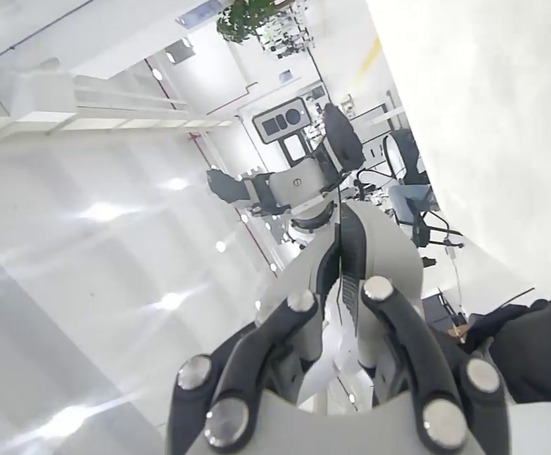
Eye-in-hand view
Q1. What distance is point (x=97, y=106) from the camera at?
A1. 5.15 m

Q2. Can you tell how far point (x=444, y=67) is from the camera?
A2. 0.29 m

Q3. Please report the distance between the lens and point (x=2, y=303).
A3. 3.94 m

Q4. Straight-line distance, point (x=163, y=306) to point (x=67, y=33)?
A4. 3.98 m

Q5. Let me know whether point (x=163, y=306) is farther from the camera than 10 m.
A5. no

Q6. Tell me if point (x=104, y=30) is beyond 10 m from the camera.
A6. no

Q7. Give me the range from the camera to point (x=248, y=198).
A7. 0.31 m

Q8. What's the distance from my viewpoint to point (x=67, y=33)?
A8. 4.49 m

